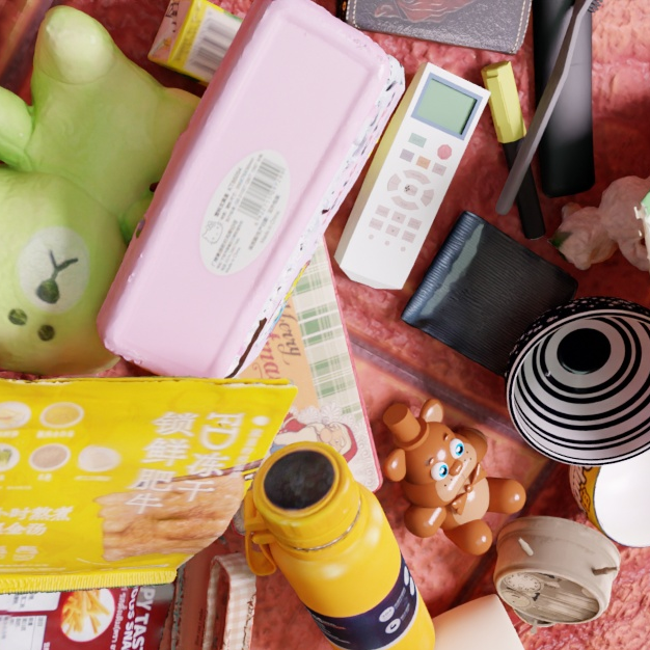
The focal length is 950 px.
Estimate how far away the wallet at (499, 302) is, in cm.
67.5
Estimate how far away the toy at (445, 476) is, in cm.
68.5
